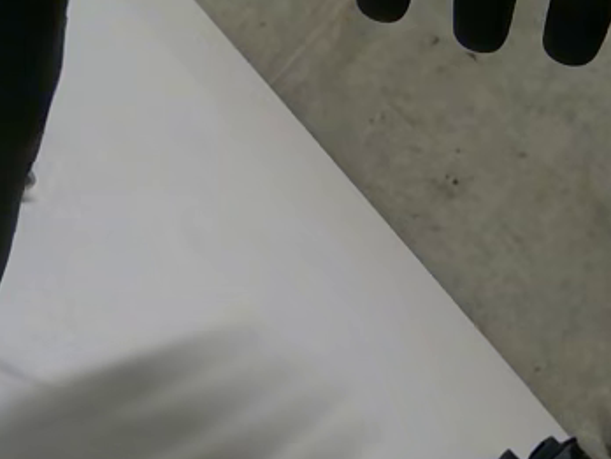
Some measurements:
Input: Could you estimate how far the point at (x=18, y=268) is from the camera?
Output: Roughly 11 in
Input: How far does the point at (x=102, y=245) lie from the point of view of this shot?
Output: Roughly 12 in
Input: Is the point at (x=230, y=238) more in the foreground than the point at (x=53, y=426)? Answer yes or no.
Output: No
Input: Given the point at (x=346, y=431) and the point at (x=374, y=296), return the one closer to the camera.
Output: The point at (x=346, y=431)
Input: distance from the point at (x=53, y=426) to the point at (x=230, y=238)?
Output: Roughly 8 in
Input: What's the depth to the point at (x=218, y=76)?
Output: Roughly 25 in
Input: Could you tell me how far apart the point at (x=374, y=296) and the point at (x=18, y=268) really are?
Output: Roughly 12 in
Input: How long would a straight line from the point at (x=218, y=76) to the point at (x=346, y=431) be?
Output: Roughly 15 in
